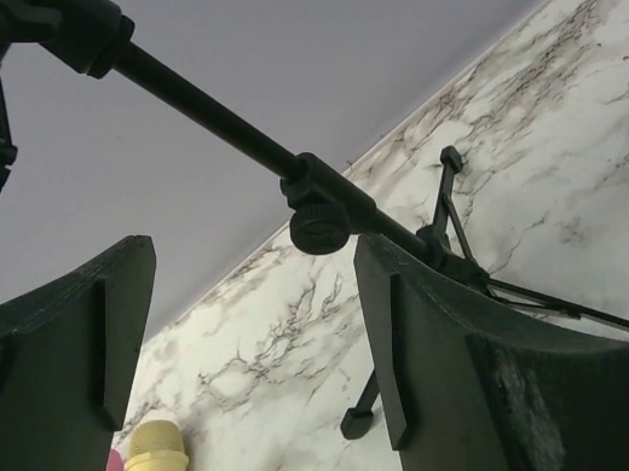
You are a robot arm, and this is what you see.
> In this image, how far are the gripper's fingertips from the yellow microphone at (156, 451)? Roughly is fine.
roughly 29 cm
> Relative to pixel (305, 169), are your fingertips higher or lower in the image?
lower
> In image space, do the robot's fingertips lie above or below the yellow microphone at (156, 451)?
above
